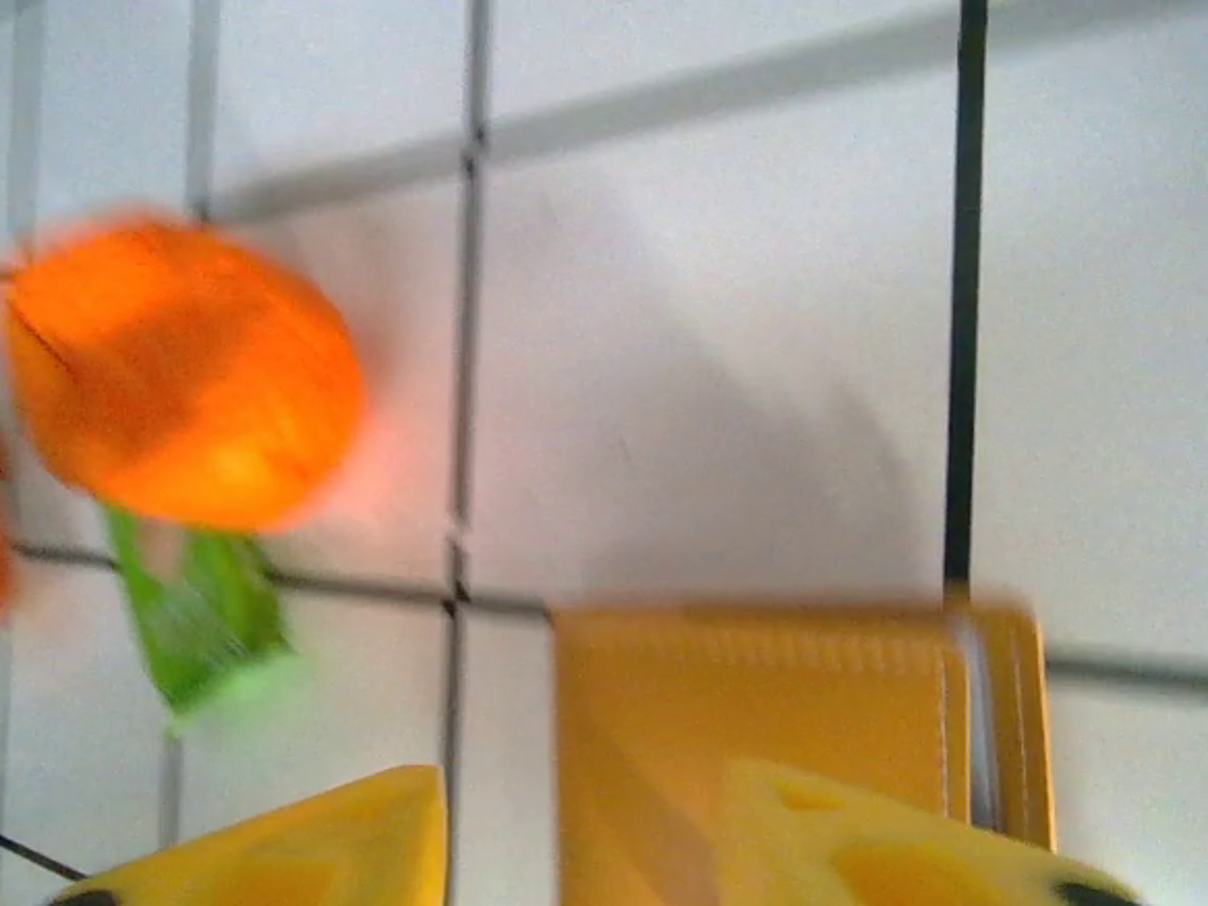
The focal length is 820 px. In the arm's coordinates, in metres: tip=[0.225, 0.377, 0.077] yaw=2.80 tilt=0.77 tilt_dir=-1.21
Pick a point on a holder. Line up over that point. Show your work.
Holder: pixel (769, 705)
Going straight down, the gripper lands at: (725, 742)
Gap right in the image ≈ 0.007 m
Gap up in the image ≈ 0.006 m
Image right, in the arm's axes = (cos(yaw), sin(yaw)) = (cos(2.80), sin(2.80)) = (-0.942, 0.335)
Image up, in the arm's axes = (-sin(yaw), cos(yaw)) = (-0.335, -0.942)
Move = gap right · image right + gap up · image up = 0.007 · (-0.942, 0.335) + 0.006 · (-0.335, -0.942) = (-0.009, -0.003) m
New position = tip + move = (0.225, 0.377) + (-0.009, -0.003) = (0.216, 0.374) m
Distance to move = √((-0.009)² + (-0.003)²) = 0.009 m
Lined up to begin with (within 0.02 m)? 0.009 < 0.02, so yes
